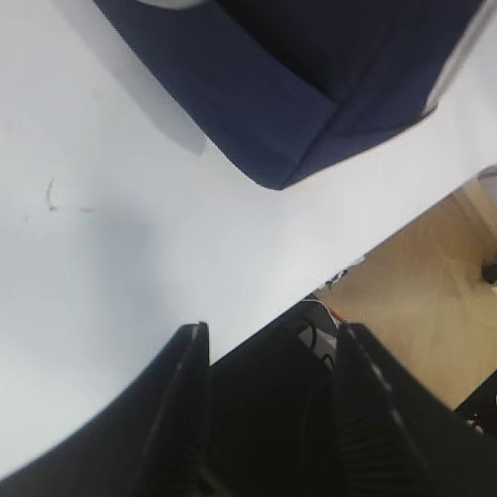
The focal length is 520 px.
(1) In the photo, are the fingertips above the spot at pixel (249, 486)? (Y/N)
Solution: Y
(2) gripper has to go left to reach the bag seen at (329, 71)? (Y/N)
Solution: N
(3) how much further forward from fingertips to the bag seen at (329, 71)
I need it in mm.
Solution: 122
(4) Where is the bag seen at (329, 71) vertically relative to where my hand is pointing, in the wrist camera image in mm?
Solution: 53 up
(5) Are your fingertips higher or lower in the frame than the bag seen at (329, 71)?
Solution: lower
